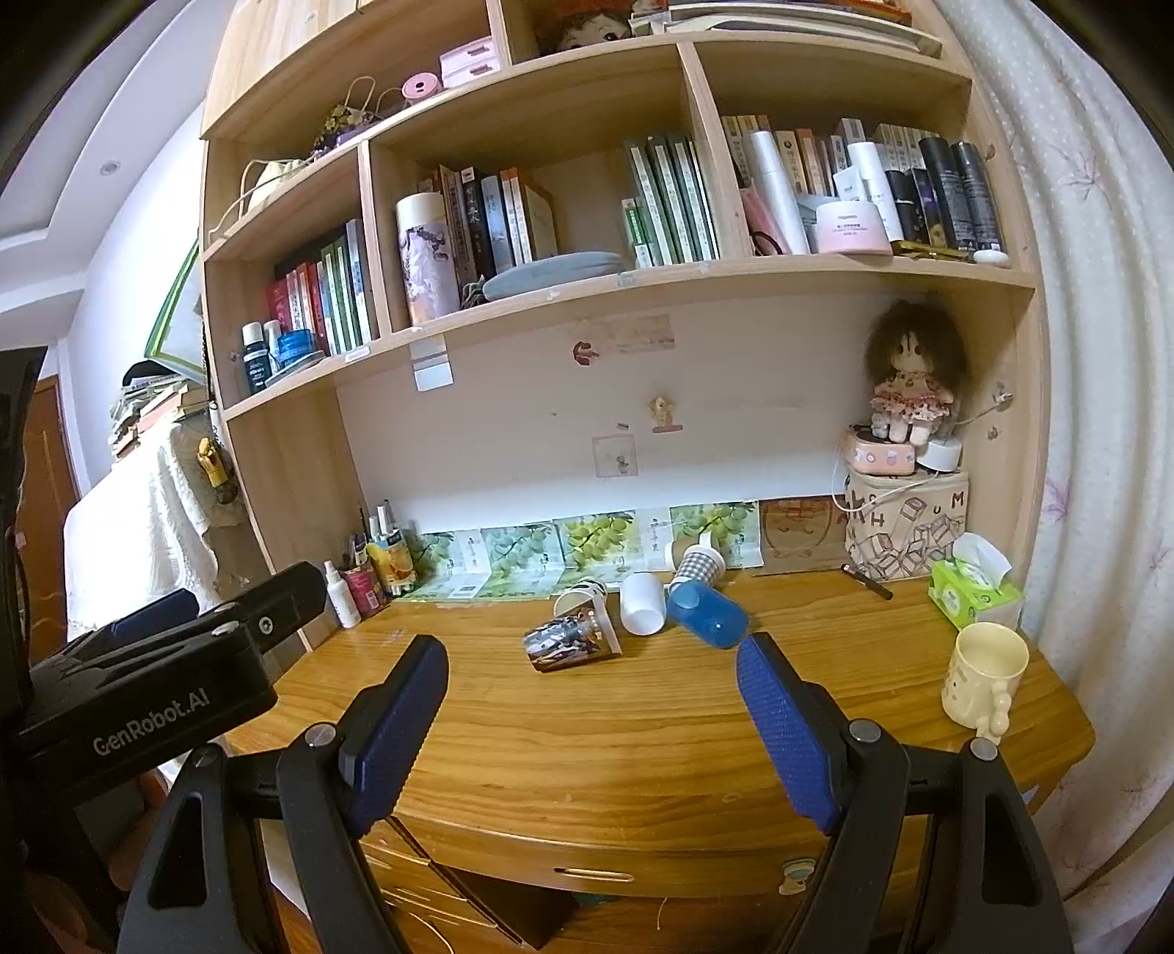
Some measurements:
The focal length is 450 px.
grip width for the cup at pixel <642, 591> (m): 0.06
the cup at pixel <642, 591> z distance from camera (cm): 63
